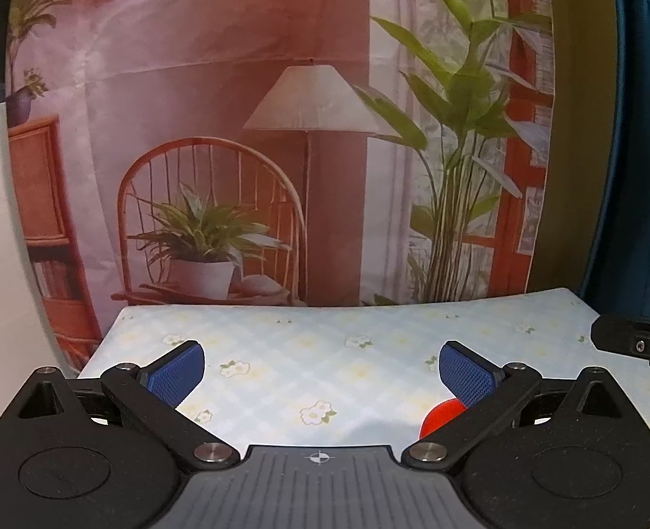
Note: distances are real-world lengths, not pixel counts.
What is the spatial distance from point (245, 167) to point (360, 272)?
0.302 metres

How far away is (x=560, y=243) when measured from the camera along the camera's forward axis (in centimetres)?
69.5

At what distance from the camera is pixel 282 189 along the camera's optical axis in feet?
2.108

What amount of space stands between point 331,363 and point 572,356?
402 millimetres

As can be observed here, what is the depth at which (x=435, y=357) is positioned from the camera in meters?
0.517

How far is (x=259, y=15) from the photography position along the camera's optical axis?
497 millimetres

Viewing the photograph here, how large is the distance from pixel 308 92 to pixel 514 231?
0.489 m

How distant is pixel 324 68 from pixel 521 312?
0.574 metres

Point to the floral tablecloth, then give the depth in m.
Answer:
[327,358], 0.522 m

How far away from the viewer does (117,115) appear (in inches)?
21.93

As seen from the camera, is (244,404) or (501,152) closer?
(244,404)

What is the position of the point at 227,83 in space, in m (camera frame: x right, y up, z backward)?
(-0.168, 0.312, -0.550)

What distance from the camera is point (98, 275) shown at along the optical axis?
70.5 cm

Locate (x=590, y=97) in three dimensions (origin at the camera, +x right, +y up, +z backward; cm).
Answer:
(54.3, 33.1, -52.0)

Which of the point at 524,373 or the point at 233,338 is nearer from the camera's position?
the point at 524,373

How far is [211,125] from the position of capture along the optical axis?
1.915 feet

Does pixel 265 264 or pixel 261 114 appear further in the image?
pixel 265 264

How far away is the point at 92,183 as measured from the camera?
2.006 feet
